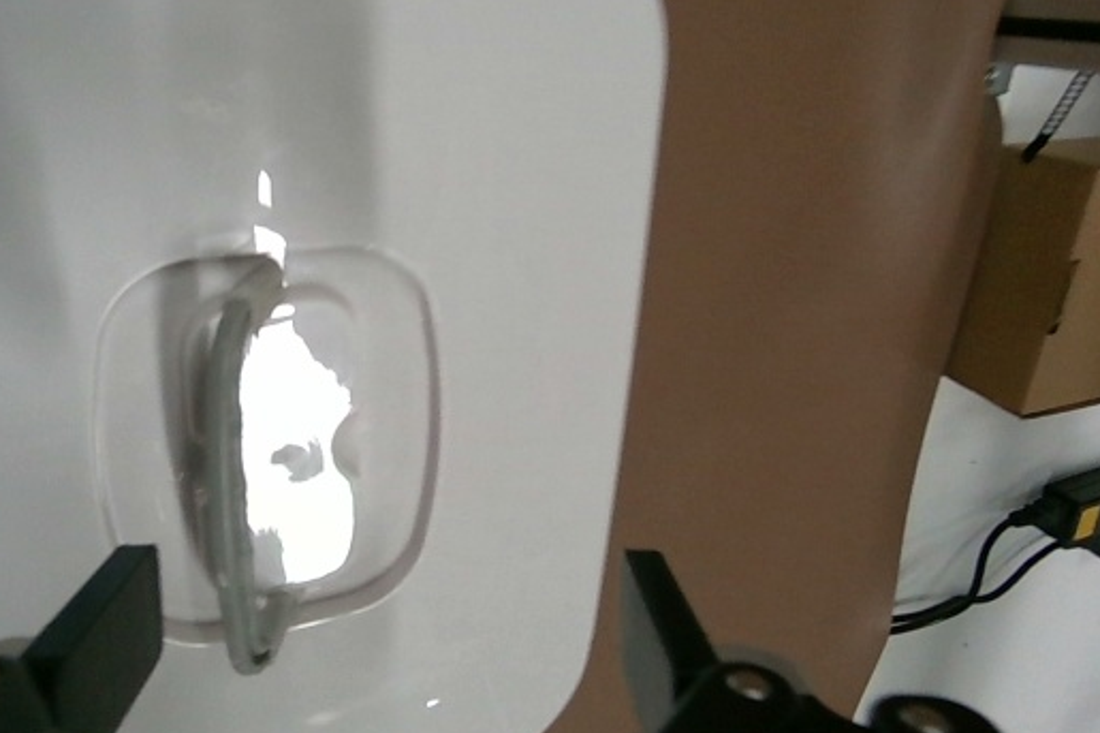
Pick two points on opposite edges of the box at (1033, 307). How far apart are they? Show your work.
Real size: about 16.2 cm
Edges: (1033, 163), (1033, 415)
Size in pixels = 415 - 163 = 252 px
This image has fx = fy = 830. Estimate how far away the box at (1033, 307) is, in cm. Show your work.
Distance = focal length * real size / size in pixels = 830 * 16.2 / 252 = 53.4 cm
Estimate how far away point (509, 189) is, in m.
0.25
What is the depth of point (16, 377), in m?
0.22
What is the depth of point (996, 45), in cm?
45.5
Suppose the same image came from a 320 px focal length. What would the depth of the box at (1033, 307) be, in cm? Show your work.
Distance = focal length * real size / size in pixels = 320 * 16.2 / 252 = 20.6 cm
